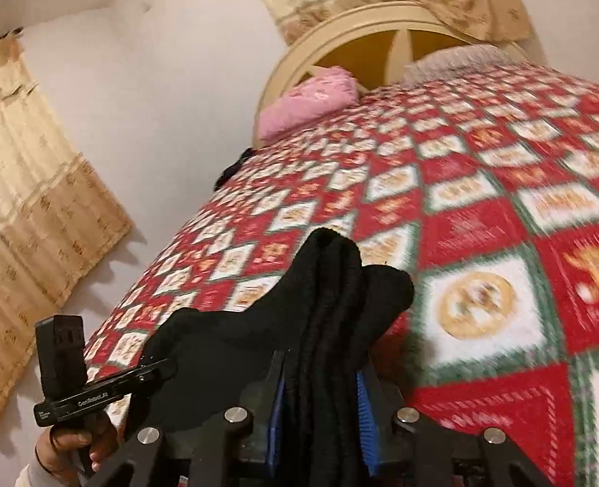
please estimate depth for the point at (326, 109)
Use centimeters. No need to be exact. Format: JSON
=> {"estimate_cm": 138}
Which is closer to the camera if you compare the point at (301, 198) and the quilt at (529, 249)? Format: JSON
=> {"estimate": "quilt at (529, 249)"}
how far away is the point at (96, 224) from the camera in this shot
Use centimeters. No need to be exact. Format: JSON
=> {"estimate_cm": 142}
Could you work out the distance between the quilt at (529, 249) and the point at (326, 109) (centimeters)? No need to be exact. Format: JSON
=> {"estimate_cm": 140}
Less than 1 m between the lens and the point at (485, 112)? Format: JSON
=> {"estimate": true}
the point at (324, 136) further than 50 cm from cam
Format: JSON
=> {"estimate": true}
